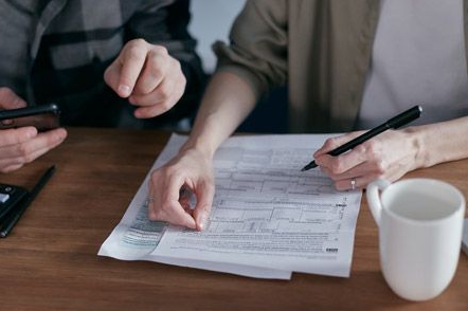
How do the white ceramic mug and the black pen at 375,131 compare, which is closer to the camera? Tell me briefly. I'd say the white ceramic mug.
Where along the depth axis is the spot at pixel 420,282, counting from the camera (mm)? A rough figure will do. Tell me briefly. Approximately 841 mm.
Does the spot at pixel 326,306 appear closer to the camera than the spot at pixel 322,66 in this picture? yes
How far is the spot at pixel 245,255 from me, looking through this camera (mm)? A rough figure will do. Tell me briefly. 923 mm or so.
how far away is the white ceramic mug at 417,234 from the black pen at 375,131
Give it in mm. A rough figure will do. Tell me briefly. About 215 mm apart.
